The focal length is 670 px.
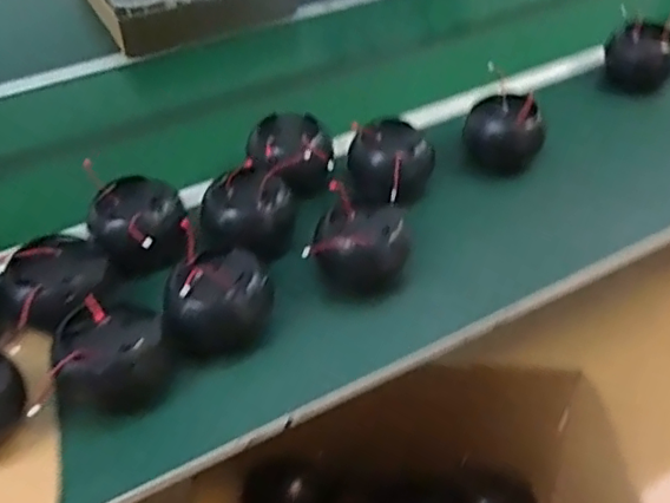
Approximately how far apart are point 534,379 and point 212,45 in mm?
902

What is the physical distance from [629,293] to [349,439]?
792mm

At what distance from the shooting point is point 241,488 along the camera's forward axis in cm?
112.1

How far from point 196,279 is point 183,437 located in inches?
7.68

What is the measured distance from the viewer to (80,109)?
4.159 ft

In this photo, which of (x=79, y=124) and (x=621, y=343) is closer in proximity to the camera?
(x=79, y=124)

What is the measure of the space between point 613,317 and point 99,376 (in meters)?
1.218

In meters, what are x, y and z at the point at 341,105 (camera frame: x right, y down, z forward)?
(0.015, -0.335, 1.535)

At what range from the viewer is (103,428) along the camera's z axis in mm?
762

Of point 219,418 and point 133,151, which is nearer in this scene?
point 219,418

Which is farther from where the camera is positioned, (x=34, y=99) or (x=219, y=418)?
(x=34, y=99)

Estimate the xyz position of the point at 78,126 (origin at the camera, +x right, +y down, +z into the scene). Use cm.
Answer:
(-48.2, -23.4, 127.4)

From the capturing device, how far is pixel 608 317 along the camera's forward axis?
1.546 metres

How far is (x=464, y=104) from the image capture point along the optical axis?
1090 millimetres

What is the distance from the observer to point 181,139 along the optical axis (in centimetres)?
135.7

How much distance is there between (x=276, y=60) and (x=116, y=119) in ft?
1.127

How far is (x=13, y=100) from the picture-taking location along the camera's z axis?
121.7 cm

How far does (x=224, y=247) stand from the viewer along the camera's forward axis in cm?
87.4

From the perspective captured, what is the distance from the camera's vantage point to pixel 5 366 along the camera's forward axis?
737 mm

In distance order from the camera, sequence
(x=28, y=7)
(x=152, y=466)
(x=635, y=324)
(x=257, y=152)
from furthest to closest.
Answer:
(x=635, y=324)
(x=28, y=7)
(x=257, y=152)
(x=152, y=466)

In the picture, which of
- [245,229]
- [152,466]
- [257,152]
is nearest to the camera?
[152,466]

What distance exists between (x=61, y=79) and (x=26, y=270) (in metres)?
0.560

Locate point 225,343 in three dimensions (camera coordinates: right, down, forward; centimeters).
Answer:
(-13.5, 11.3, 83.3)
